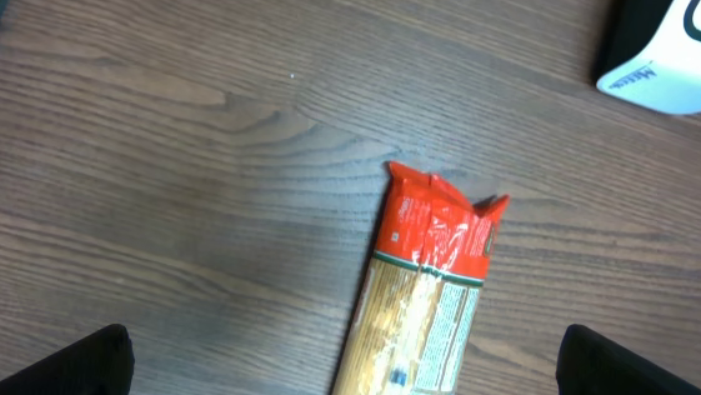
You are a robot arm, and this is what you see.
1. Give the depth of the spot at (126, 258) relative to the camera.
27.6 cm
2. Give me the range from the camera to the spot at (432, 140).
31.3 cm
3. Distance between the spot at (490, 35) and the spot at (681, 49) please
12.2 cm
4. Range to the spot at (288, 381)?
29.5 cm
